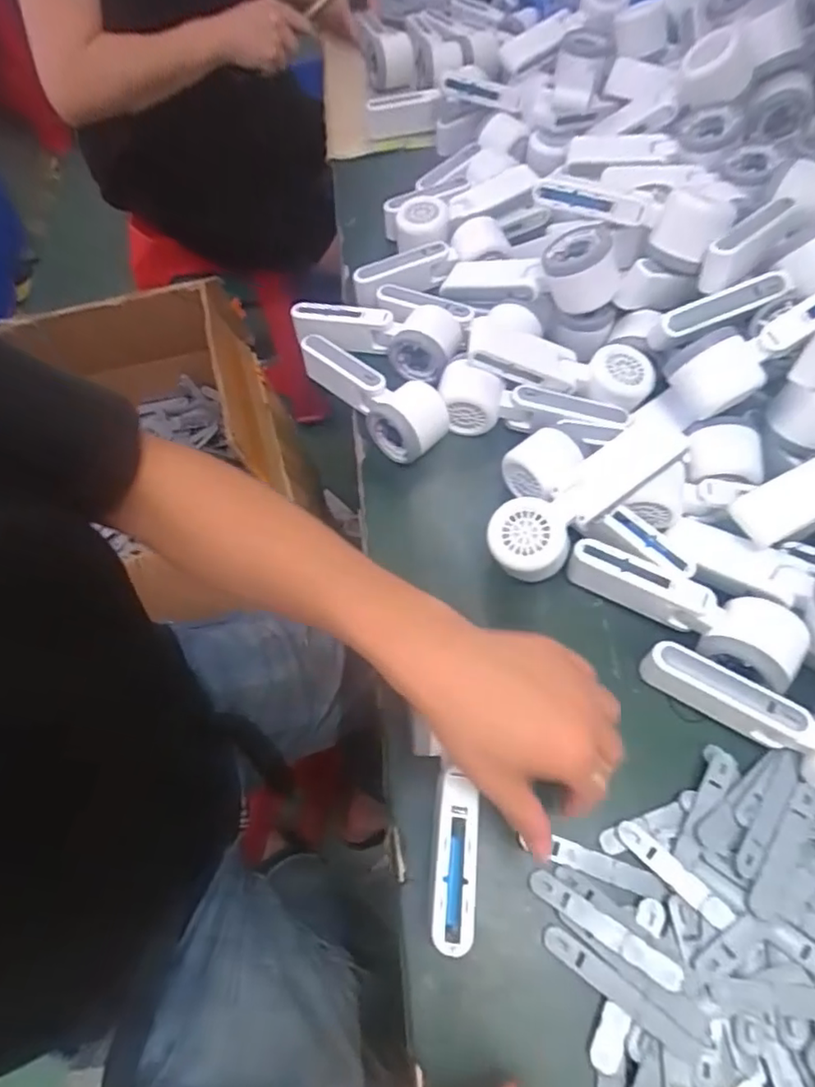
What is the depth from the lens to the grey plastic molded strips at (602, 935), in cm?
36.8
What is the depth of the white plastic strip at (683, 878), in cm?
38.2
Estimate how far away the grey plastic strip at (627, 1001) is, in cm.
35.5
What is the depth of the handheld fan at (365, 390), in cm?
55.0
